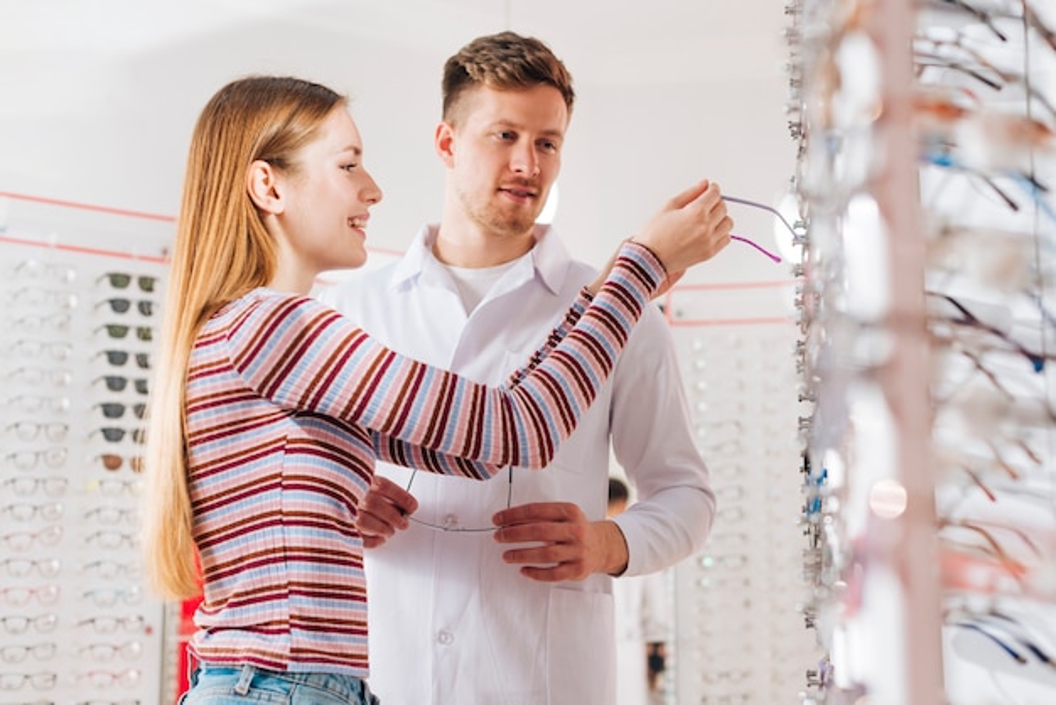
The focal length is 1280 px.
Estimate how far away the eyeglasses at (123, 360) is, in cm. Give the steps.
Endpoints: (102, 354), (149, 358)
Real size ~ 12.6 cm
Size in the image = sqrt((149 - 102)**2 + (358 - 354)**2) = 47 px
Distance from the camera = focal length * real size / size in the image = 1280 * 12.6 / 47 = 343.1 cm
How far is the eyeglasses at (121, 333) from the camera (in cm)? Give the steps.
Endpoints: (95, 331), (153, 335)
Real size ~ 15.9 cm
Size in the image = sqrt((153 - 95)**2 + (335 - 331)**2) = 58 px
Distance from the camera = focal length * real size / size in the image = 1280 * 15.9 / 58 = 350.9 cm
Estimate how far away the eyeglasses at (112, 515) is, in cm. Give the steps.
Endpoints: (84, 515), (133, 516)
Real size ~ 12.9 cm
Size in the image = sqrt((133 - 84)**2 + (516 - 515)**2) = 49 px
Distance from the camera = focal length * real size / size in the image = 1280 * 12.9 / 49 = 337.0 cm
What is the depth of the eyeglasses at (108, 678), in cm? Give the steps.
Endpoints: (76, 679), (139, 678)
Real size ~ 16.5 cm
Size in the image = sqrt((139 - 76)**2 + (679 - 678)**2) = 63 px
Distance from the camera = focal length * real size / size in the image = 1280 * 16.5 / 63 = 335.2 cm
